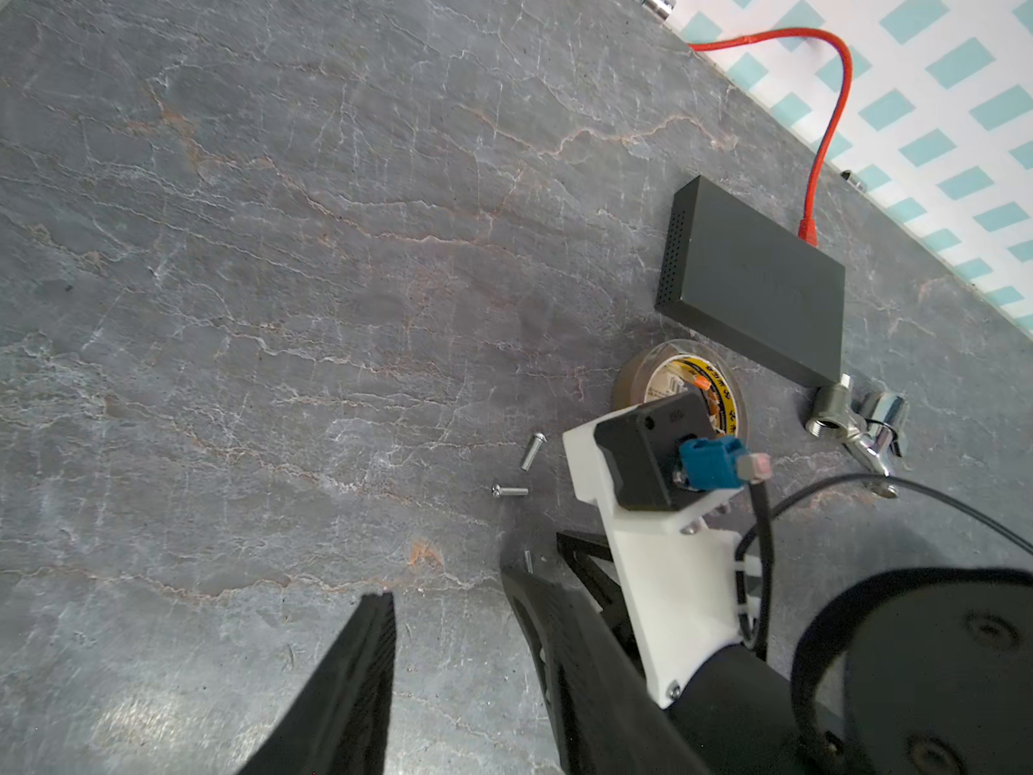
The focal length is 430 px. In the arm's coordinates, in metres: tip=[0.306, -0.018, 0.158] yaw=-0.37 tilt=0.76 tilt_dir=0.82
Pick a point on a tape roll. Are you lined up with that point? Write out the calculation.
Tape roll: pixel (677, 364)
Where the gripper would land if lowered vertically: (374, 538)
Gap right in the picture ~ 0.200 m
Gap up in the picture ~ 0.102 m
Picture right, in the arm's axes = (cos(yaw), sin(yaw)) = (cos(-0.37), sin(-0.37)) = (0.932, -0.362)
Picture up, in the arm's axes = (-sin(yaw), cos(yaw)) = (0.362, 0.932)
Move = gap right * picture right + gap up * picture up = 0.200 * (0.932, -0.362) + 0.102 * (0.362, 0.932) = (0.223, 0.023) m
Goal = tip + move = (0.306, -0.018) + (0.223, 0.023) = (0.529, 0.005) m
Length of the move = sqrt(0.223**2 + 0.023**2) = 0.224 m
Lined up (within 0.02 m)? 0.224 >= 0.02, so no
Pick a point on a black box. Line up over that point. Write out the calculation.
Black box: pixel (751, 286)
Where the gripper would land if lowered vertically: (374, 538)
Gap right in the picture ~ 0.263 m
Gap up in the picture ~ 0.160 m
Picture right, in the arm's axes = (cos(yaw), sin(yaw)) = (cos(-0.37), sin(-0.37)) = (0.932, -0.362)
Picture up, in the arm's axes = (-sin(yaw), cos(yaw)) = (0.362, 0.932)
Move = gap right * picture right + gap up * picture up = 0.263 * (0.932, -0.362) + 0.160 * (0.362, 0.932) = (0.303, 0.054) m
Goal = tip + move = (0.306, -0.018) + (0.303, 0.054) = (0.609, 0.036) m
Length of the move = sqrt(0.303**2 + 0.054**2) = 0.308 m
Lined up before moving (within 0.02 m)? 0.308 >= 0.02, so no
